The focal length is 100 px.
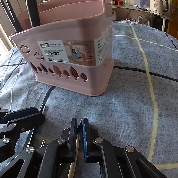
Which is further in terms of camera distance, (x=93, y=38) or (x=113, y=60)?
(x=113, y=60)

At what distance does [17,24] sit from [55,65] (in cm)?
10.9

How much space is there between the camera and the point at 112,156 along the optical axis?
58mm

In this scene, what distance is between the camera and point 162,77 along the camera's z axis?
0.505 ft

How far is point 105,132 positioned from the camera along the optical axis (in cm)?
11.4

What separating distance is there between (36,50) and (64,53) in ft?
0.15

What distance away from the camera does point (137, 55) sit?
0.20 metres

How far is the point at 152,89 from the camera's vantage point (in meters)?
0.14

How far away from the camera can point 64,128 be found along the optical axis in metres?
0.12

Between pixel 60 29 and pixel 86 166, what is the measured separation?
146 millimetres

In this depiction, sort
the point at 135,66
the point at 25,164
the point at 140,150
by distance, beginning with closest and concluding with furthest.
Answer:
the point at 25,164
the point at 140,150
the point at 135,66

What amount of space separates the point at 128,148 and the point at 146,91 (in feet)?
0.34

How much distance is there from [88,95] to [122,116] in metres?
0.06

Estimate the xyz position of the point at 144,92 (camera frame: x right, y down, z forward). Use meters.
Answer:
(0.087, 0.004, 0.140)

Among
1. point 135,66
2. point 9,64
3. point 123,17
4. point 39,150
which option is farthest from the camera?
point 123,17

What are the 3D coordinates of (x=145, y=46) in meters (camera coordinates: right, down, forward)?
(0.156, -0.117, 0.223)

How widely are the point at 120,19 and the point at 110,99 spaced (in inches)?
56.42

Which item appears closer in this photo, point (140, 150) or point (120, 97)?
point (140, 150)

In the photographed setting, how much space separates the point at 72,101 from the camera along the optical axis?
14.6 cm

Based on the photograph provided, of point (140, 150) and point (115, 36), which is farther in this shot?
point (115, 36)

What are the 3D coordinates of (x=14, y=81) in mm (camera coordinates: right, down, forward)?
(-178, -22, 195)

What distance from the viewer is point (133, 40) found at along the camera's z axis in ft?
0.80

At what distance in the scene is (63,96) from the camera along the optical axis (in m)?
0.15
